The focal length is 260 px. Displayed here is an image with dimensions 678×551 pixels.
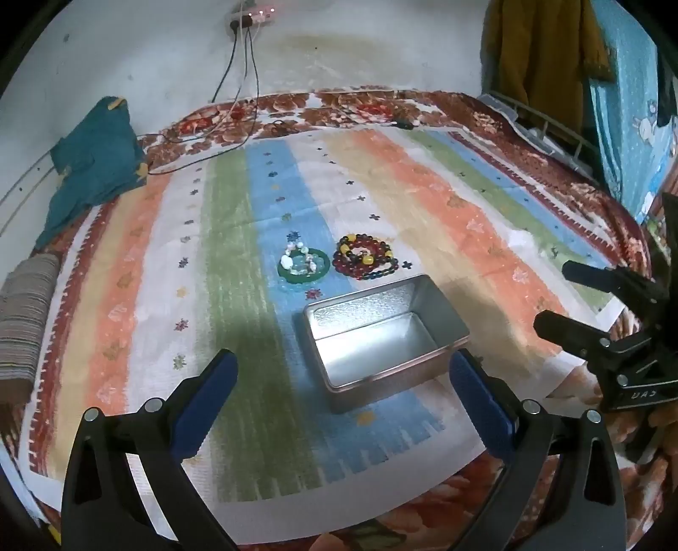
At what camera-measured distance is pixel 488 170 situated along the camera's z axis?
2.125 feet

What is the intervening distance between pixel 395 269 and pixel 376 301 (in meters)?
0.105

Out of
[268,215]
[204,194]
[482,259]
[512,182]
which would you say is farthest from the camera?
[512,182]

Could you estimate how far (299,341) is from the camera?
292 mm

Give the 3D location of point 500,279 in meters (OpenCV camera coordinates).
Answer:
(0.251, -0.001, 0.364)

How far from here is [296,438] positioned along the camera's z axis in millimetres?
212

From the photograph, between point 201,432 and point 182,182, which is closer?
point 201,432

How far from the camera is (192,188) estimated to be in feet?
1.682

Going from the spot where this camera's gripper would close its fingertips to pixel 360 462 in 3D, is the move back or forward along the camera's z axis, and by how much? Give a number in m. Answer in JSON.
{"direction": "forward", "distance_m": 0.060}

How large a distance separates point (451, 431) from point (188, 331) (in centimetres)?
32.1

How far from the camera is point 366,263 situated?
0.364 metres

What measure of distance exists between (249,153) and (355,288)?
52.6 centimetres

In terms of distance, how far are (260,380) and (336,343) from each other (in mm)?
95

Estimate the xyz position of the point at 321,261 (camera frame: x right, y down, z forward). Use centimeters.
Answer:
(-3.2, -2.6, 37.8)

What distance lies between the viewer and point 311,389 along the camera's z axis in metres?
0.252

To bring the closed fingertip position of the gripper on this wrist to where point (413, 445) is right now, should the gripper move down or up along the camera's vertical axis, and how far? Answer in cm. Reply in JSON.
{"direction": "down", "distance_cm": 11.5}

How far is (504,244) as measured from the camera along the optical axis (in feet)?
1.393

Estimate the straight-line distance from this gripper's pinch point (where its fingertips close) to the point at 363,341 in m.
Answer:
0.170

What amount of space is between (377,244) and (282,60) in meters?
0.916

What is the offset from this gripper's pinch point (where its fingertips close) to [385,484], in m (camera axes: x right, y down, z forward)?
(0.036, 0.139, 0.039)

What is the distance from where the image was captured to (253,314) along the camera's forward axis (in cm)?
31.2

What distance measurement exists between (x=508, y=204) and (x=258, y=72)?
985mm

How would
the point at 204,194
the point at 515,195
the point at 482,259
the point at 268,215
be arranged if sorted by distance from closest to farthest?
the point at 482,259 → the point at 268,215 → the point at 204,194 → the point at 515,195

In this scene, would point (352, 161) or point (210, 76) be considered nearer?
point (352, 161)

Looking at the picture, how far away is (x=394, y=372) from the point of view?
202 mm

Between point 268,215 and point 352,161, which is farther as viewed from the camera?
point 352,161

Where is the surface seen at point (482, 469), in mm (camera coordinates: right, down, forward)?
(125, 171, 163)
